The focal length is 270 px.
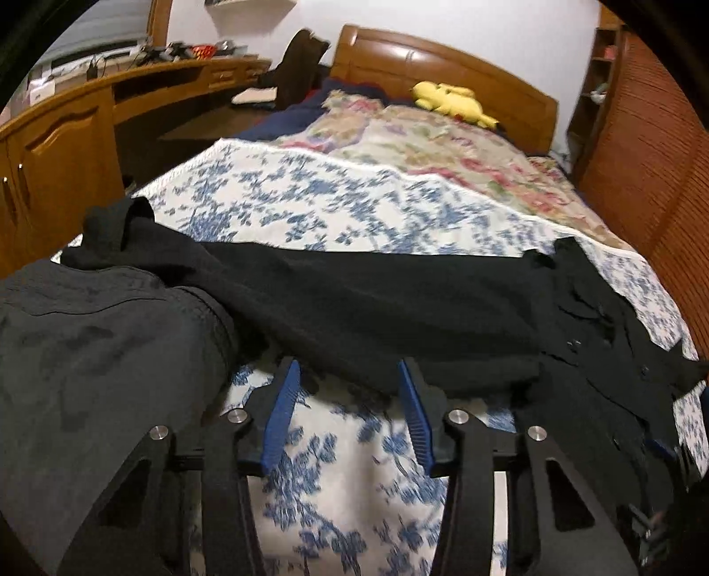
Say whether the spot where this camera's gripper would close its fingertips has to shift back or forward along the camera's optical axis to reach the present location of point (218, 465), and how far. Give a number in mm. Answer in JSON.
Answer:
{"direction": "back", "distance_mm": 77}

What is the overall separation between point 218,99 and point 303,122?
77.5cm

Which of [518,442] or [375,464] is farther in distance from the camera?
[375,464]

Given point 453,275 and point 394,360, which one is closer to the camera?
point 394,360

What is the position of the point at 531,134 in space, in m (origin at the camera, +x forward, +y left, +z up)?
(1.220, -1.172, 1.044)

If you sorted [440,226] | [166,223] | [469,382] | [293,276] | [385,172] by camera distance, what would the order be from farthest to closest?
[385,172], [440,226], [166,223], [293,276], [469,382]

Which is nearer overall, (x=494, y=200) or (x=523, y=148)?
(x=494, y=200)

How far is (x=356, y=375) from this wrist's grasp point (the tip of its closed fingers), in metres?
0.033

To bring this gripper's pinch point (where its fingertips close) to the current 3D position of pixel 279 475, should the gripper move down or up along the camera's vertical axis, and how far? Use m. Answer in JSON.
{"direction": "down", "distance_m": 0.070}

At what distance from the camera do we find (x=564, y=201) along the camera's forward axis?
74.6 cm

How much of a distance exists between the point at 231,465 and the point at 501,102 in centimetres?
190.5

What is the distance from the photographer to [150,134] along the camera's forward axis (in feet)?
2.415

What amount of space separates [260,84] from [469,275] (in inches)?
63.78

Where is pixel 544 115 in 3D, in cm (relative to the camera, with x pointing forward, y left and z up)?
(112.7, -126.9, 117.9)

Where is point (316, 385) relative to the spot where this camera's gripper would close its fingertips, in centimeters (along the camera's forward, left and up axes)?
(4.8, 2.1, -2.4)

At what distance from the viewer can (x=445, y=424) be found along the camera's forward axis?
7.2 cm

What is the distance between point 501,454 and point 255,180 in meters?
0.425

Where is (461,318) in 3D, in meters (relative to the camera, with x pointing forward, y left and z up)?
(0.201, -0.089, -0.016)

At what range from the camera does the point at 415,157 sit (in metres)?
0.610

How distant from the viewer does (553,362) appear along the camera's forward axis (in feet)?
0.639

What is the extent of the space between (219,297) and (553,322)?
1.024 feet

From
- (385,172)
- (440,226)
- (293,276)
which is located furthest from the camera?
(385,172)

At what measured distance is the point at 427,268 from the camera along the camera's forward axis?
23.0 cm

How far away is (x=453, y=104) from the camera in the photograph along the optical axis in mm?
1109

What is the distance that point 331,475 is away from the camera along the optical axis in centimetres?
14.0

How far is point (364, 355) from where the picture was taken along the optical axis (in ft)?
0.573

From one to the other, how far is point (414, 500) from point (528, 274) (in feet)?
0.747
